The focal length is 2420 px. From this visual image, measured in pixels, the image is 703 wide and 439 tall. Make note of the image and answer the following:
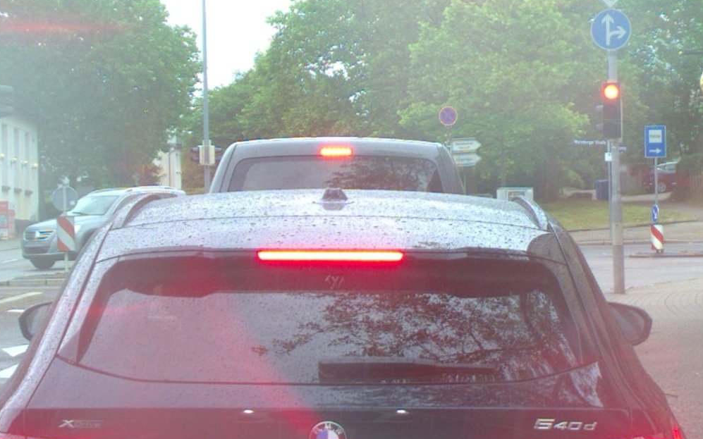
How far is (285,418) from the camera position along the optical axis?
17.6 ft

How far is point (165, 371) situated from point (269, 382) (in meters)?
0.23

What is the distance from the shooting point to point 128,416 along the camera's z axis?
17.8 ft

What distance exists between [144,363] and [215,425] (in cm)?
21

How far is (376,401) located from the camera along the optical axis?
5.32 meters

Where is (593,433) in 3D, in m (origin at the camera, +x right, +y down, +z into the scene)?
(0.54, 0.47, 5.39)

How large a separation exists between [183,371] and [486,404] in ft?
2.21

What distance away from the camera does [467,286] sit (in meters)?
5.34

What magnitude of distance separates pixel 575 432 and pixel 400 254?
0.57 meters

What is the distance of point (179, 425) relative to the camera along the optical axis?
17.5ft

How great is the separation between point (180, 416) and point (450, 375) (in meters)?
0.61

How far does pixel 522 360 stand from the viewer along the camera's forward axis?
17.7 feet

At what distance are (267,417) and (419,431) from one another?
1.12ft

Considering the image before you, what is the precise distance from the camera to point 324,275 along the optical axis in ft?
18.5

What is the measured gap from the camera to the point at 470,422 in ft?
17.5

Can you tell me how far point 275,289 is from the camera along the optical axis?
5354 millimetres

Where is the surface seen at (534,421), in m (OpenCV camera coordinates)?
(0.40, 0.44, 5.28)

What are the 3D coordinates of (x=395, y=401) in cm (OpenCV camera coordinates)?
(10, 40, 531)
